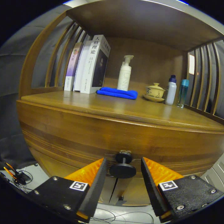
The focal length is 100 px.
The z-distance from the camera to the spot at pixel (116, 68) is 17.5 inches.
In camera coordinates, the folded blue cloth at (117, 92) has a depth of 13.1 inches.
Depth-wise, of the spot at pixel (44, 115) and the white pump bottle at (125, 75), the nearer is the spot at pixel (44, 115).
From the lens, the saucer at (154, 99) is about 13.6 inches away.
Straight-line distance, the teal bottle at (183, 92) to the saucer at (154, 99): 5.8 inches.
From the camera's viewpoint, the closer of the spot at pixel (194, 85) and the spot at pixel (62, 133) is the spot at pixel (62, 133).
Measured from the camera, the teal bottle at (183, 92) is 13.5 inches away.
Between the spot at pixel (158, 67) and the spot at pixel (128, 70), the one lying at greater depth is the spot at pixel (158, 67).
